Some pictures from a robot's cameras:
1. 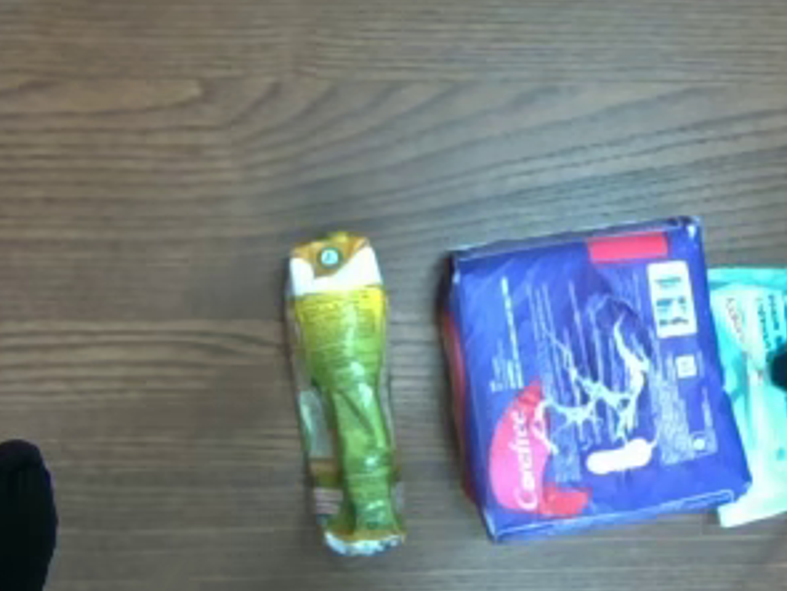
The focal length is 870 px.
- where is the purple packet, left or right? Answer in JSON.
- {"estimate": "right"}
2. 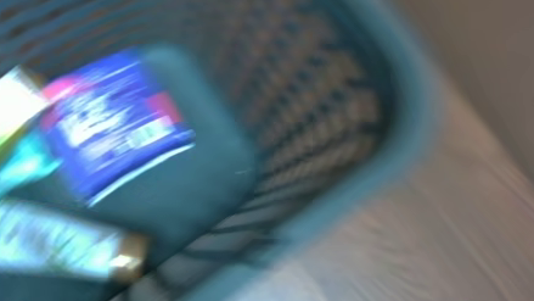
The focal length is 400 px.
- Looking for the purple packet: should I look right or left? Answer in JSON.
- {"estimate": "left"}
